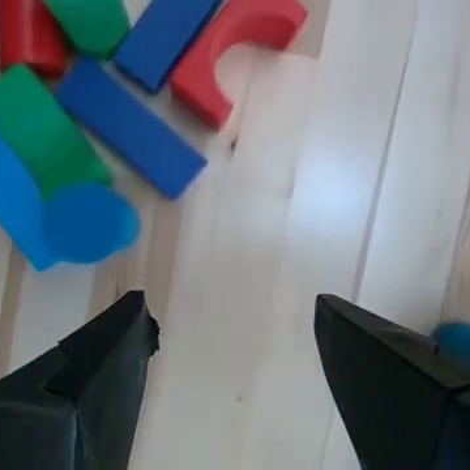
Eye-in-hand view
If you extend the line from the green cylinder seen at column 101, row 34 through the green bar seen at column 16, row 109 beyond the green bar, does it keep heading right or left horizontally?
left
Seen from the camera, does reaching the green bar from its right put the hand between the green cylinder seen at column 101, row 34 and the green bar?
yes
